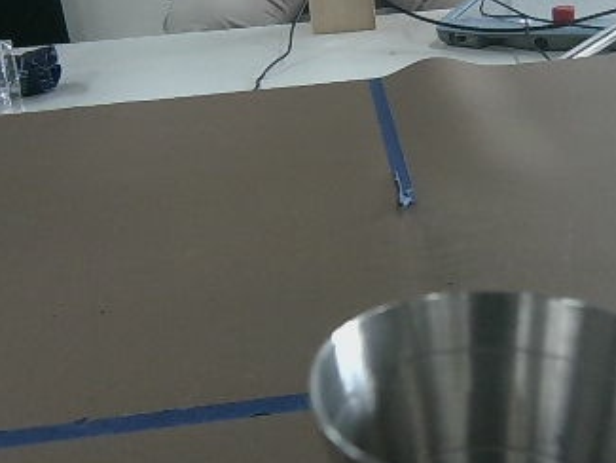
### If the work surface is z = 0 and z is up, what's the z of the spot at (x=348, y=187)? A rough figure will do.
around 0 mm

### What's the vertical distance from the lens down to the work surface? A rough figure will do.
around 201 mm

